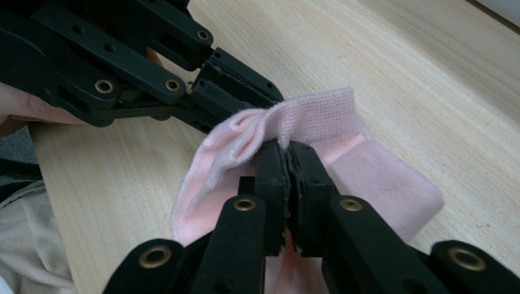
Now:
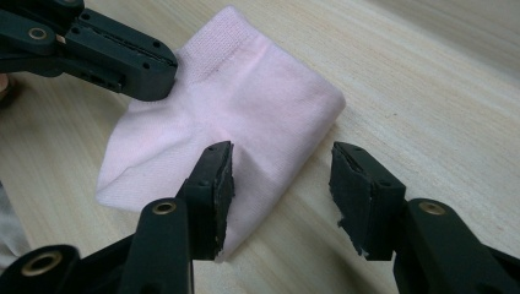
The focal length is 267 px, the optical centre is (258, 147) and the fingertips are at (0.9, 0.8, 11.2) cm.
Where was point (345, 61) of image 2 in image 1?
[434, 150]
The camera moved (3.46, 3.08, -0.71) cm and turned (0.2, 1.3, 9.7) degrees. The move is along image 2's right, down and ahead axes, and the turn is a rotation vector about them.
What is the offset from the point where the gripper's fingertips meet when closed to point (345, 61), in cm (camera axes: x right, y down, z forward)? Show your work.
In image 1: (434, 150)
Lens distortion: small
Without the rotation = (434, 150) rotated by (-0.2, -1.3, -9.7) degrees = (424, 122)
Shift in x = 424 - 345 = 79 px
Pixels from centre = 424 - 258 = 166 px
Depth = (focal length * move right - pixels from centre * move ahead) / shift = (267 * 3.46 - 166 * (-0.71)) / 79 = (923.82 - (-117.86)) / 79 = 1041.68 / 79 = 13.2 cm
Right of the camera = (x - centre x) * depth / focal length = (345 - 258) * 13.2 / 267 = 4.3 cm
Down from the camera = (y - centre y) * depth / focal length = (61 - 147) * 13.2 / 267 = -4.3 cm
Offset = (right, down, depth) - fingertips = (4.3, -4.3, 13.2) - (0.9, 0.8, 11.2) = (3.4, -5.1, 2.0) cm
Would closing now pinch that exact spot? no
